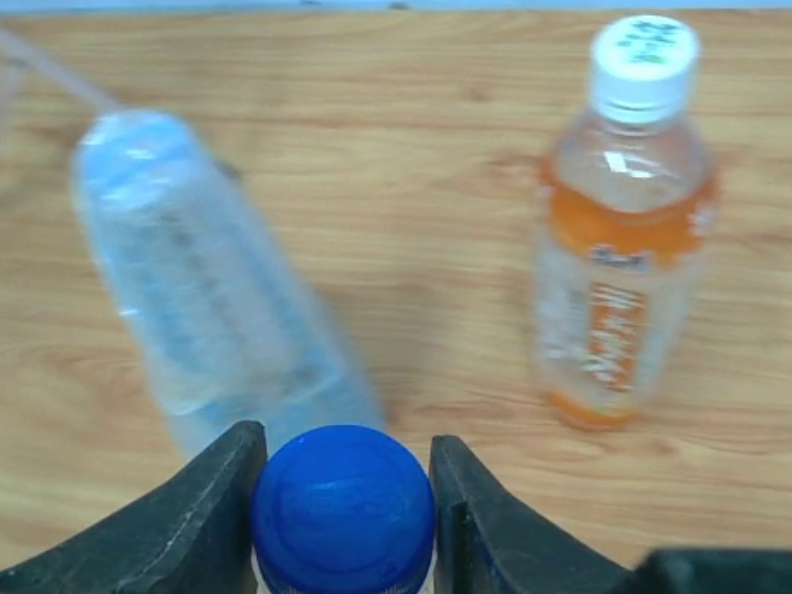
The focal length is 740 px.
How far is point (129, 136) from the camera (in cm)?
26.8
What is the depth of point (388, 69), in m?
0.550
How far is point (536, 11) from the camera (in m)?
0.551
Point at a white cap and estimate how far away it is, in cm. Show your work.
Pixel: (643, 61)
Edges: (641, 126), (647, 14)
Size in pixels = sqrt((647 - 641)**2 + (126 - 14)**2) = 112 px
True size ~ 3.4 cm
Depth = focal length * true size / size in pixels = 740 * 3.4 / 112 = 22.5 cm
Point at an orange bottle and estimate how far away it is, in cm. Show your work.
Pixel: (620, 238)
Edges: (543, 217), (712, 227)
Size in pixels = sqrt((712 - 543)**2 + (227 - 217)**2) = 169 px
True size ~ 5.9 cm
Depth = focal length * true size / size in pixels = 740 * 5.9 / 169 = 25.8 cm
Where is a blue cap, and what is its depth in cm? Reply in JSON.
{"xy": [345, 524], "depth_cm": 11.8}
